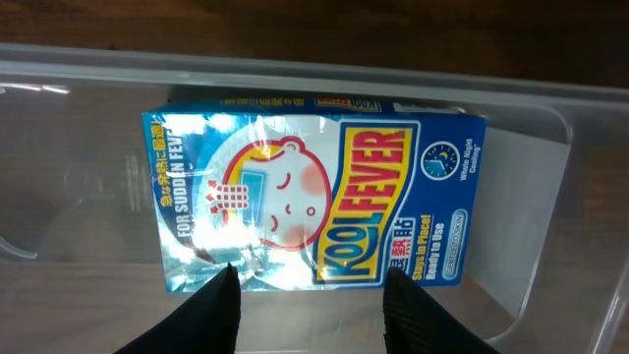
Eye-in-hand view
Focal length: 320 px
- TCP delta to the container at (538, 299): 17.7 cm to the right / 12.0 cm down / 11.5 cm forward
